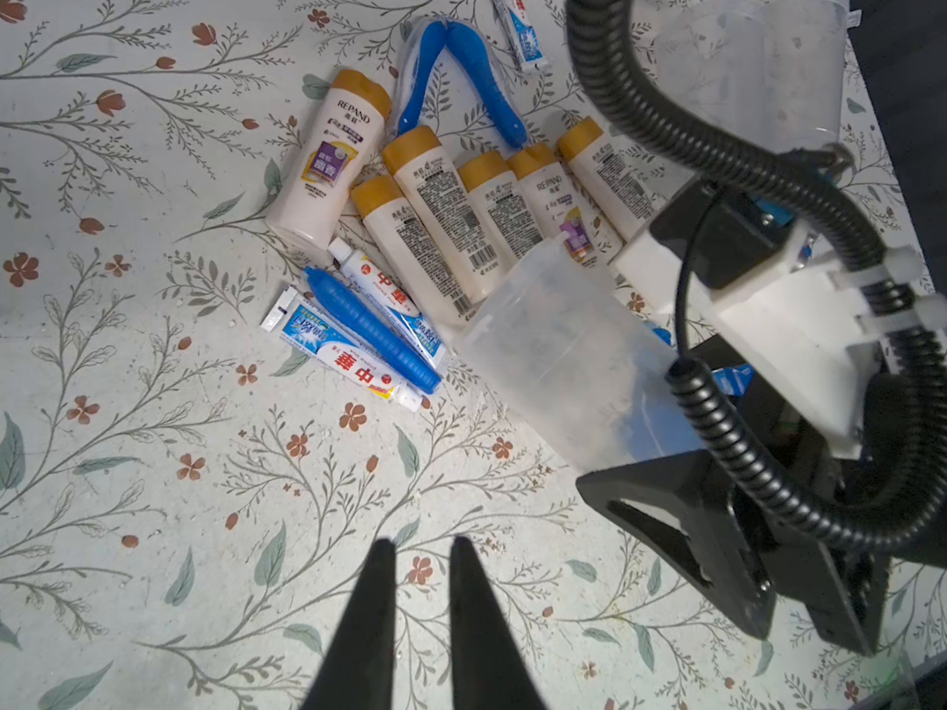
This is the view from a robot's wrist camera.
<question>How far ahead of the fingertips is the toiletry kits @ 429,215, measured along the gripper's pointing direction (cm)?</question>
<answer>About 23.3 cm</answer>
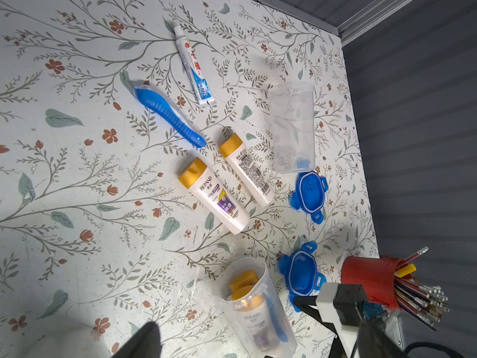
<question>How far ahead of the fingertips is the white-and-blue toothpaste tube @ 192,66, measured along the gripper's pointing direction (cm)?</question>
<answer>About 31.8 cm</answer>
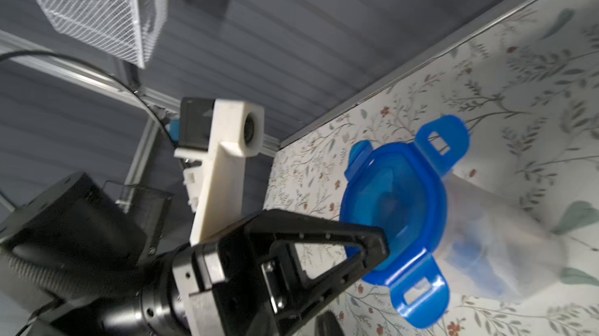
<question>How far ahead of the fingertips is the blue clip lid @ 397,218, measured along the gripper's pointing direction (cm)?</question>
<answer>About 7.1 cm</answer>
